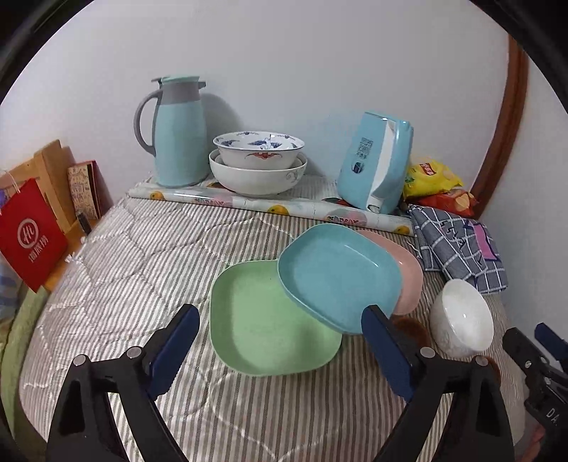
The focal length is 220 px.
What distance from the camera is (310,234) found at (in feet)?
0.929

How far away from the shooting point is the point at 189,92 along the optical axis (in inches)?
12.52

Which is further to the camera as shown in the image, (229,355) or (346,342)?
(346,342)

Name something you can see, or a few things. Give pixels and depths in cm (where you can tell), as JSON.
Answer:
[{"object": "red paper bag", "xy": [28, 231]}, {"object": "green plate", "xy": [269, 320], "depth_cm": 24.9}, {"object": "blue plate", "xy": [340, 277], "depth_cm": 26.2}, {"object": "teal thermos jug", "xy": [177, 141], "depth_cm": 36.2}]

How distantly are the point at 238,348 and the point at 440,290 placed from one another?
13.49 inches

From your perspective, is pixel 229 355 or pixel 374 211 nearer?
pixel 229 355

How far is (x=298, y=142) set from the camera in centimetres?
42.0

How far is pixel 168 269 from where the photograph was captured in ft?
0.937

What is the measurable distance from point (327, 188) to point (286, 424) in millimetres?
462

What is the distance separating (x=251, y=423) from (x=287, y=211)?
0.325m

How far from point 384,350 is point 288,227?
309 mm

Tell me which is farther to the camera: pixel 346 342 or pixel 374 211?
pixel 374 211

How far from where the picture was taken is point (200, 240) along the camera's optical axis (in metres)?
0.332

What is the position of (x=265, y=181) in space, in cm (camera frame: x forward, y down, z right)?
(35.2, -11.0, -2.5)

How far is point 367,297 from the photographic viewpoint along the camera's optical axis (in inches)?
9.39

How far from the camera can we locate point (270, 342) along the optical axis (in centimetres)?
23.0

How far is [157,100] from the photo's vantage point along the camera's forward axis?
12.21 inches

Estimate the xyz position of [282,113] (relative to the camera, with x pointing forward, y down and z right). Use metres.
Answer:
(0.437, -0.309, 0.005)
